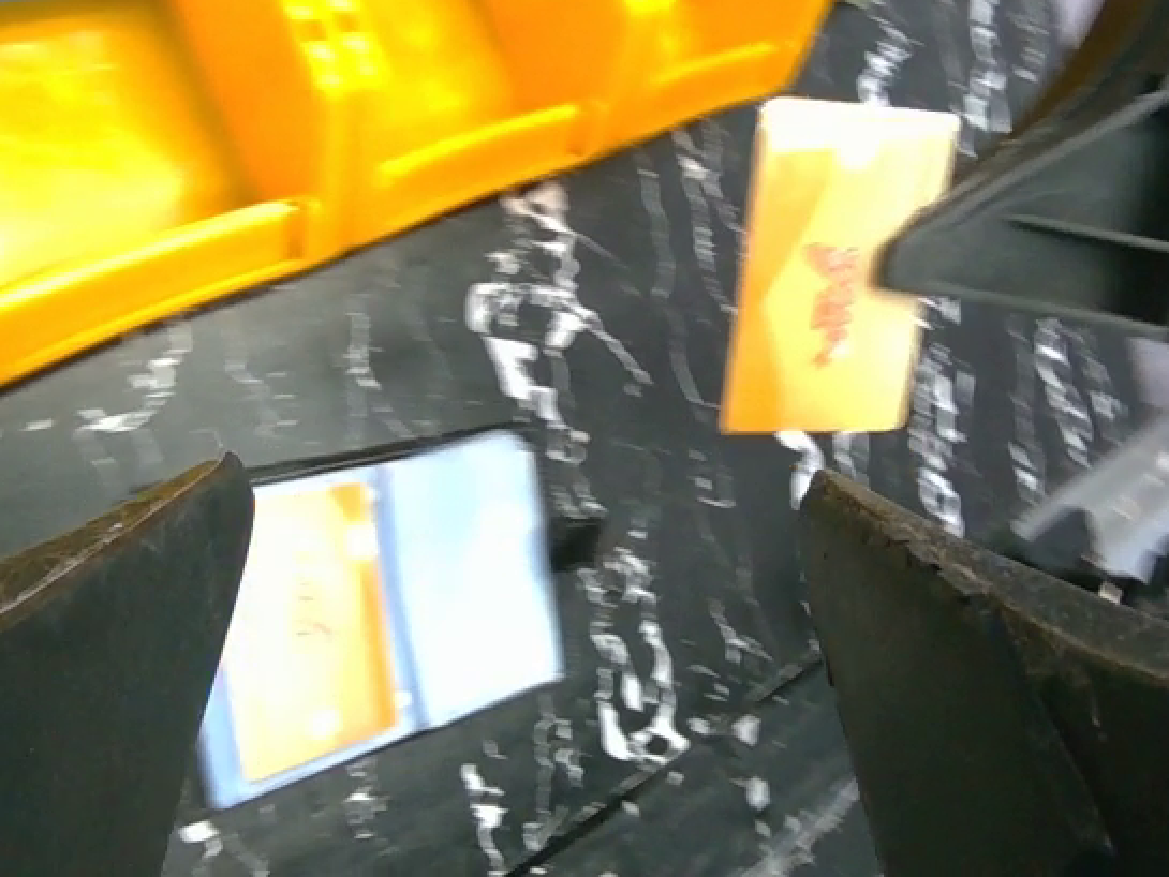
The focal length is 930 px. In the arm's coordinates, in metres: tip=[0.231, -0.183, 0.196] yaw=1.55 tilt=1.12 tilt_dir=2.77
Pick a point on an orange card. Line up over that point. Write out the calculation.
Orange card: at (312, 689)
Going straight down, the gripper lands at: (196, 484)
Gap right in the picture ≈ 0.037 m
Gap up in the picture ≈ -0.067 m
Picture right, in the arm's axes = (cos(yaw), sin(yaw)) = (cos(1.55), sin(1.55)) = (0.021, 1.000)
Picture up, in the arm's axes = (-sin(yaw), cos(yaw)) = (-1.000, 0.021)
Move = gap right × picture right + gap up × picture up = 0.037 × (0.021, 1.000) + (-0.067) × (-1.000, 0.021) = (0.068, 0.036) m
New position = tip + move = (0.231, -0.183) + (0.068, 0.036) = (0.299, -0.147) m
Length of the move = √(0.068² + 0.036²) = 0.077 m
Already lined up (within 0.02 m)? 0.077 ≥ 0.02, so no
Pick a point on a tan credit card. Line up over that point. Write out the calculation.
Tan credit card: at (854, 159)
Going straight down, the gripper lands at: (196, 484)
Gap right in the picture ≈ 0.109 m
Gap up in the picture ≈ 0.080 m
Picture right, in the arm's axes = (cos(yaw), sin(yaw)) = (cos(1.55), sin(1.55)) = (0.021, 1.000)
Picture up, in the arm's axes = (-sin(yaw), cos(yaw)) = (-1.000, 0.021)
Move = gap right × picture right + gap up × picture up = 0.109 × (0.021, 1.000) + 0.080 × (-1.000, 0.021) = (-0.078, 0.111) m
New position = tip + move = (0.231, -0.183) + (-0.078, 0.111) = (0.153, -0.072) m
Length of the move = √((-0.078)² + 0.111²) = 0.136 m
Already lined up (within 0.02 m)? 0.136 ≥ 0.02, so no
